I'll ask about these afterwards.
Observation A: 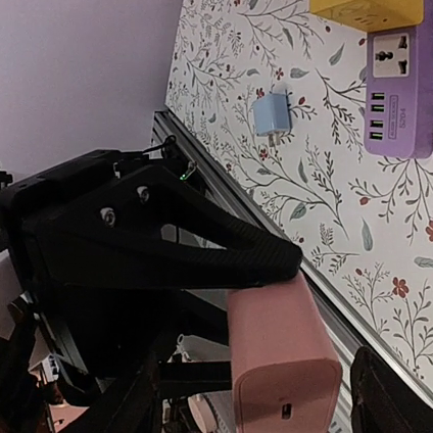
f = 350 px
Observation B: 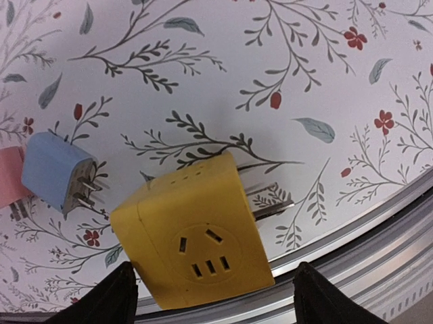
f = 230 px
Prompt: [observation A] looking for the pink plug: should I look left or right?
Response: right

